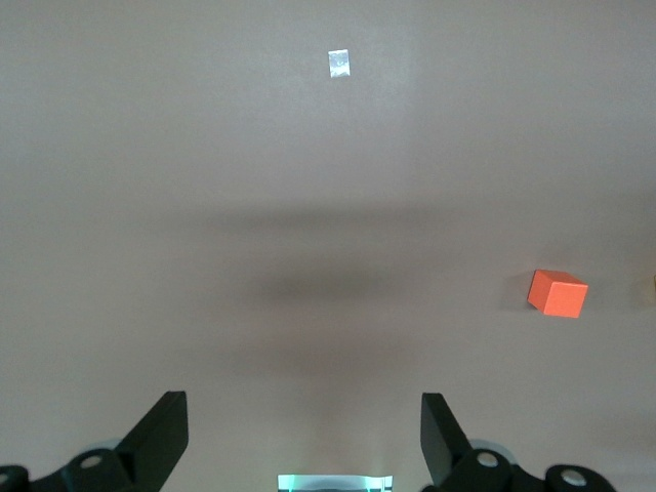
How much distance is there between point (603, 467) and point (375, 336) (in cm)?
46.8

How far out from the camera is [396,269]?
1.858ft

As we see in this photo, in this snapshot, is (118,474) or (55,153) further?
(55,153)

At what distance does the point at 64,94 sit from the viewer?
49.8 centimetres

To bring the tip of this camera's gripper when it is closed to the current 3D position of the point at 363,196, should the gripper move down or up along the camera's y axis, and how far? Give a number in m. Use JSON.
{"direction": "up", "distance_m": 0.135}

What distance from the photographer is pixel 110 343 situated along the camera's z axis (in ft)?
1.970

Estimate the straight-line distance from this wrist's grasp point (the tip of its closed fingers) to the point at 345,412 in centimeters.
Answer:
51.3

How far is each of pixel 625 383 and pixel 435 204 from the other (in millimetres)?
432

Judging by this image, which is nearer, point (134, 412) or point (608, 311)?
point (608, 311)

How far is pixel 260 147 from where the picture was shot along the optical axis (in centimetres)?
51.8

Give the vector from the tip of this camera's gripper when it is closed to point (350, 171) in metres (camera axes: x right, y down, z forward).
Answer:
(0.035, -0.167, 0.363)

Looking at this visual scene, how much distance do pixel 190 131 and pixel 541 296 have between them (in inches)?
20.55

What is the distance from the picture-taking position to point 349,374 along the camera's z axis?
2.021ft

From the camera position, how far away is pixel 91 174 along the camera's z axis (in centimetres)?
52.7

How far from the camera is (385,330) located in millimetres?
594

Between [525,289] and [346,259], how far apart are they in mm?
264

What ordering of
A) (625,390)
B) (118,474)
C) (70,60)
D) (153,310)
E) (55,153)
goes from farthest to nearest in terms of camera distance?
(625,390)
(153,310)
(55,153)
(70,60)
(118,474)

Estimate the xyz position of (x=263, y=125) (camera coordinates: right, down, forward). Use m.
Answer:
(-0.087, -0.161, 0.510)

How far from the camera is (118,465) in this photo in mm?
102

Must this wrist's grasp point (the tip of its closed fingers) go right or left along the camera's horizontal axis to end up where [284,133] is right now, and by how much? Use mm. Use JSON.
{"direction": "left", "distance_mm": 50}

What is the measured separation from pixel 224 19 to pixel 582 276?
1.941 ft

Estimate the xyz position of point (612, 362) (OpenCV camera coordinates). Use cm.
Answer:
(43.7, 17.4, 61.1)

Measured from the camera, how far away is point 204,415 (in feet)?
2.093

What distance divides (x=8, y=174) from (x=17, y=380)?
0.325 m

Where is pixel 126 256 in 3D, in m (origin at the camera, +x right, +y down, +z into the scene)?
(-0.290, 0.009, 0.560)

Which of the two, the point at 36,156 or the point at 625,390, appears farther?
the point at 625,390

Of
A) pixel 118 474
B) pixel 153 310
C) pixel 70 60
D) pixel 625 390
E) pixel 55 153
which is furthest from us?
pixel 625 390
